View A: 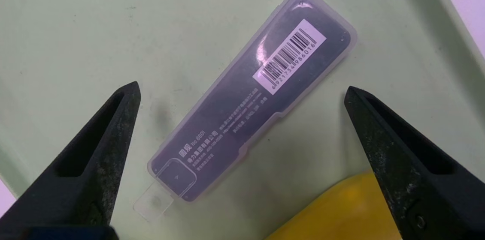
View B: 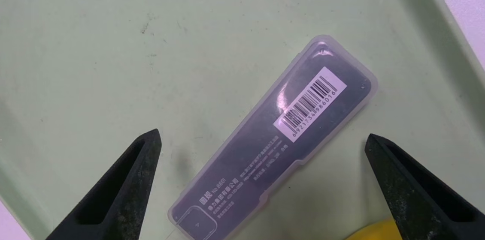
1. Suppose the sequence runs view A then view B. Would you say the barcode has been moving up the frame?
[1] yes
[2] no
[2] no
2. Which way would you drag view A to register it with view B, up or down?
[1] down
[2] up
[1] down
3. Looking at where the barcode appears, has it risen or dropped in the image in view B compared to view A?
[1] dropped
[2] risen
[1] dropped
